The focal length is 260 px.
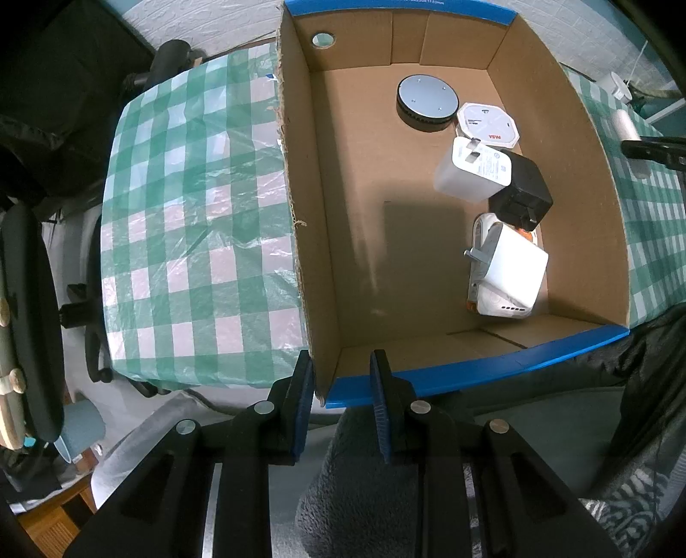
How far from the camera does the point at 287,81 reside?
12.8 cm

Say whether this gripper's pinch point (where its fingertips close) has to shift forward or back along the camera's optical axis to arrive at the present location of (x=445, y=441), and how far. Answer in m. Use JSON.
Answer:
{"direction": "back", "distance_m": 0.074}

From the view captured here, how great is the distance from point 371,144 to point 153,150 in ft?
0.909

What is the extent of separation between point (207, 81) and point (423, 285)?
36.3 cm

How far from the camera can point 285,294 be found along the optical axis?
0.245 m

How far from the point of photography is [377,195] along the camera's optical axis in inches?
8.87

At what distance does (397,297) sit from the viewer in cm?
22.7

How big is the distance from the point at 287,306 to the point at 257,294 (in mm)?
34

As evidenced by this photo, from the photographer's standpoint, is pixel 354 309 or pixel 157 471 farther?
pixel 354 309

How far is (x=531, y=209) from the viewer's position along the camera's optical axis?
16.8cm

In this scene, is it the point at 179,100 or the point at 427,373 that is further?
the point at 179,100

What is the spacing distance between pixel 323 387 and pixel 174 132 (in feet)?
1.115

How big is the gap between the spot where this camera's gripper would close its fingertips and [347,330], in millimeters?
99

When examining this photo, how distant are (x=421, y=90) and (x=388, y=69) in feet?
0.228

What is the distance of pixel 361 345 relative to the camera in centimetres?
22.7

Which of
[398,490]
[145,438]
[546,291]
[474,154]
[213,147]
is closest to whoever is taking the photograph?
[398,490]

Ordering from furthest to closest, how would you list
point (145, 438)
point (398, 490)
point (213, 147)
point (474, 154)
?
point (145, 438) → point (213, 147) → point (474, 154) → point (398, 490)

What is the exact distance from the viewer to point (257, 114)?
0.240 meters

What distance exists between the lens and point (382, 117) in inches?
8.75

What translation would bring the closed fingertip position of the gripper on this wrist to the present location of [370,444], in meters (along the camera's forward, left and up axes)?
(0.043, -0.022, -0.083)

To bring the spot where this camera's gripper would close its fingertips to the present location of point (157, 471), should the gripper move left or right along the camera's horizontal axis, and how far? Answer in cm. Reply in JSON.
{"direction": "left", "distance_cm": 4.7}

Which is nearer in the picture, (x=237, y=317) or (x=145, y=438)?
(x=237, y=317)

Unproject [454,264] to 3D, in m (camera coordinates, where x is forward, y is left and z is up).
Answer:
(0.223, -0.103, 0.022)

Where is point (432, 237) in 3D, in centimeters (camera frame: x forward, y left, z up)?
(22.3, -8.2, 4.6)

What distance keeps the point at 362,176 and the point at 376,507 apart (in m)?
0.259

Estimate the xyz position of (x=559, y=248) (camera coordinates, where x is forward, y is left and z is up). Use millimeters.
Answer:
(189, -213, 39)

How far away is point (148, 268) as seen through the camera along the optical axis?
25.1cm
